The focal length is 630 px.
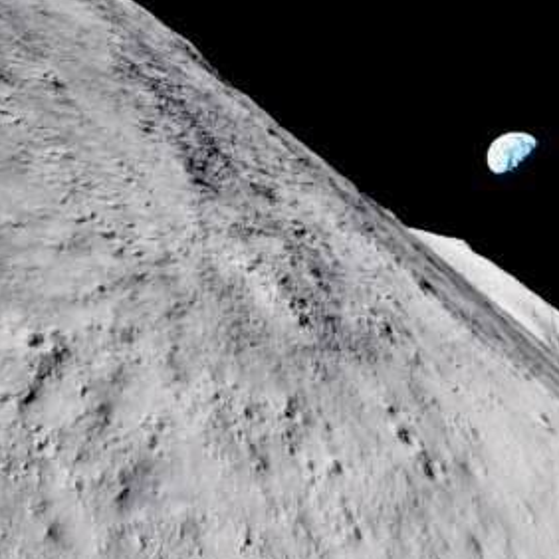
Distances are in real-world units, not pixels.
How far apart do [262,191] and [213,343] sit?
18481mm

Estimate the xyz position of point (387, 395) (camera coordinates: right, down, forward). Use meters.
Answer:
(3.17, 3.19, 18.22)

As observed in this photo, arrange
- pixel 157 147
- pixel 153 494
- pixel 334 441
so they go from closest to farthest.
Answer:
pixel 153 494 → pixel 334 441 → pixel 157 147

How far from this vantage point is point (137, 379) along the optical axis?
12.4 metres

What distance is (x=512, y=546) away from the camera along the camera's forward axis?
48.1ft

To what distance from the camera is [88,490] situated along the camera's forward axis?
971 cm

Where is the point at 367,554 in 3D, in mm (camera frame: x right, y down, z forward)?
(1667, 4705, 11737)

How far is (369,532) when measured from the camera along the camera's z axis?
12.3 metres

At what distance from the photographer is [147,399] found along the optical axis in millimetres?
12049

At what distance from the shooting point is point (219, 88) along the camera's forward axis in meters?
71.9

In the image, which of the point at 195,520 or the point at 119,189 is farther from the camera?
the point at 119,189

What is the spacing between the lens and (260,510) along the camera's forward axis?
442 inches

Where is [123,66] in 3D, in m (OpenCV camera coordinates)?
(-8.47, -12.20, 37.00)

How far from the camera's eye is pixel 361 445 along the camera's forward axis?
48.9ft

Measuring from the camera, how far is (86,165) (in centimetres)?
1946

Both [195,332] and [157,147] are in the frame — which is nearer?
[195,332]

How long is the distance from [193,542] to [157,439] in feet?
6.39

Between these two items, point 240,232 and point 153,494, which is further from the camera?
point 240,232

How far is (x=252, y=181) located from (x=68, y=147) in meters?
14.2

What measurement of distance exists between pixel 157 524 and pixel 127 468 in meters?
0.99

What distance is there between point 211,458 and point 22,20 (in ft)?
82.3

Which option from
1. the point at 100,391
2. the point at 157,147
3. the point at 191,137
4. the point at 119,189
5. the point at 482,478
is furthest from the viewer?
the point at 191,137

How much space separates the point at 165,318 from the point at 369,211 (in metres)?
58.5
